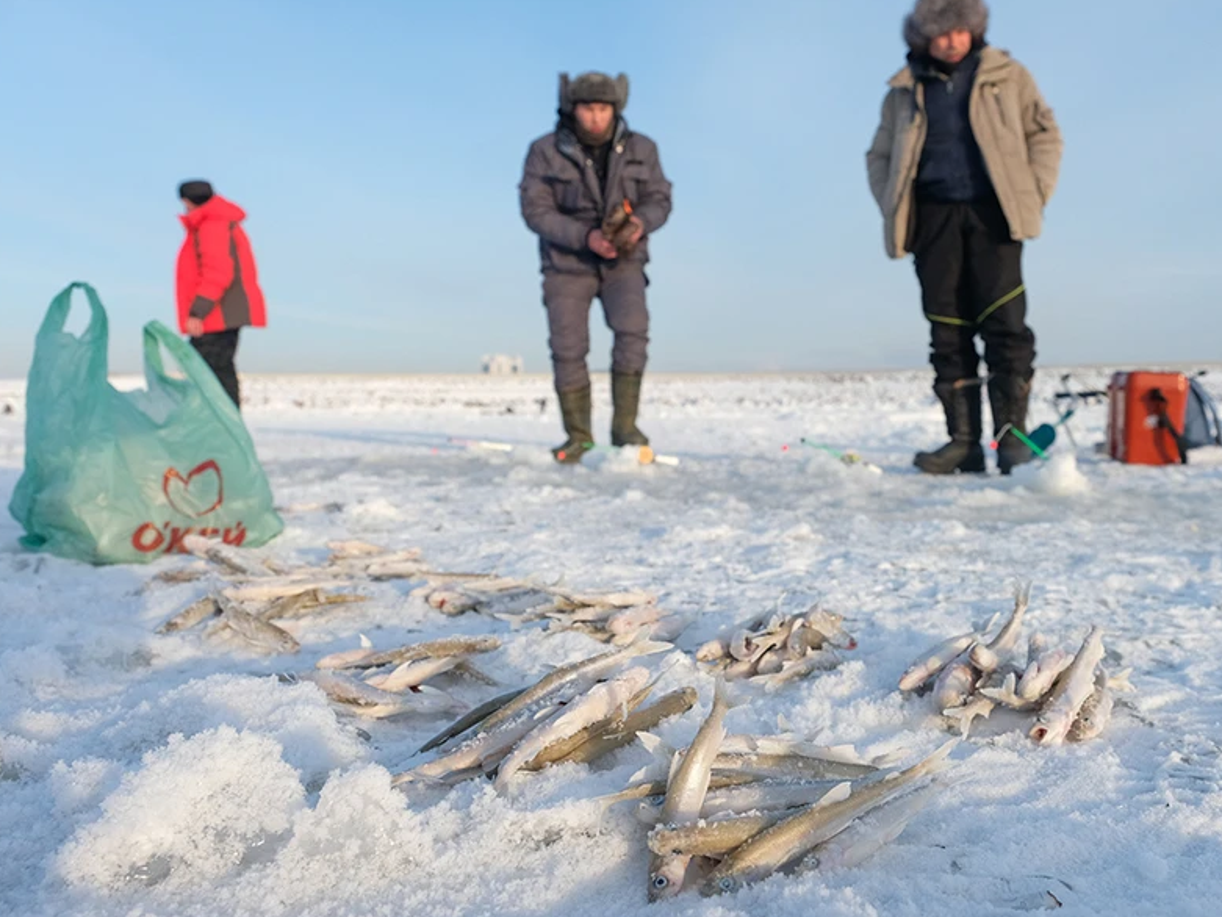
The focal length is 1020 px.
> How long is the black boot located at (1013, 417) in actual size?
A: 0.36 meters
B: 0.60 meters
A
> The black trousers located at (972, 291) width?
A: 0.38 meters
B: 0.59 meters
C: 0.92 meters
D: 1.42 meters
A
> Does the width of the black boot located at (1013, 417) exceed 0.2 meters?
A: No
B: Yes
A
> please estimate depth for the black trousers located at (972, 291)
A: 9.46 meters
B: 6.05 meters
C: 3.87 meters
C
